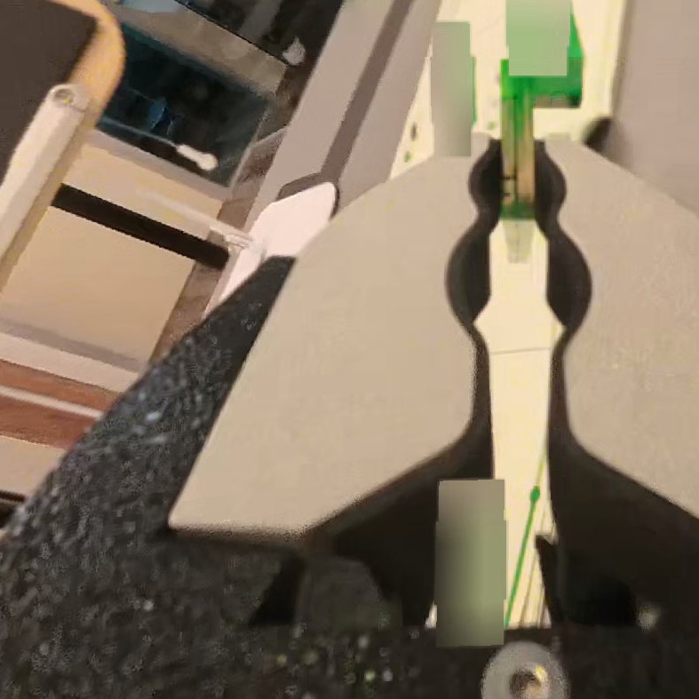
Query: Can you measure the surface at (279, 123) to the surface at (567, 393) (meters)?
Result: Approx. 3.76 meters
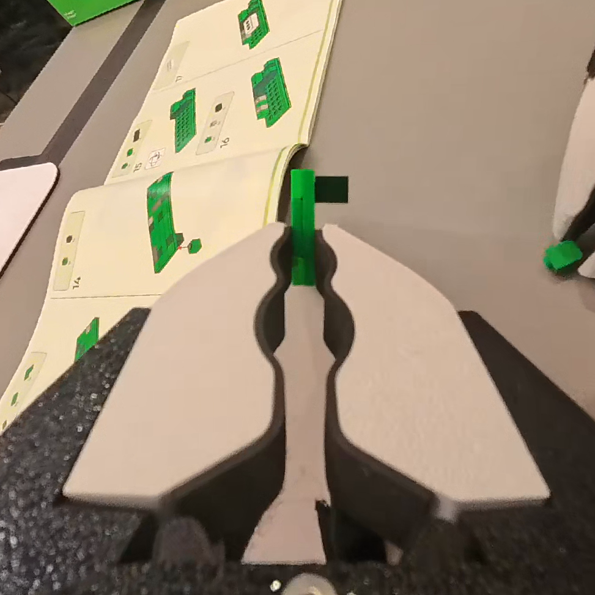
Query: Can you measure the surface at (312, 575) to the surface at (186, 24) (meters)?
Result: Approx. 0.48 meters
